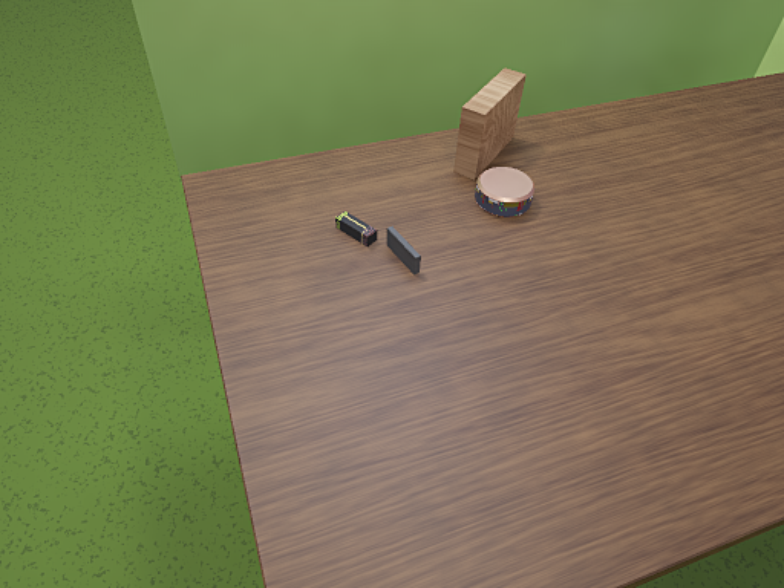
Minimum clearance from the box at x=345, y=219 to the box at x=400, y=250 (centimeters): 1.6 cm
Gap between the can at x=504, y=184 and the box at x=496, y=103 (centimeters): 2.0 cm
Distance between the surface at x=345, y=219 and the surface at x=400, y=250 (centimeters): 9.6 cm
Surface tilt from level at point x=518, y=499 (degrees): 0 degrees
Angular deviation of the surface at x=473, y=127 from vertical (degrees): 1 degree
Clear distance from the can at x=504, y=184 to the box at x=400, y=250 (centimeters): 15.4 cm
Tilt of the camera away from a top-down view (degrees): 43 degrees
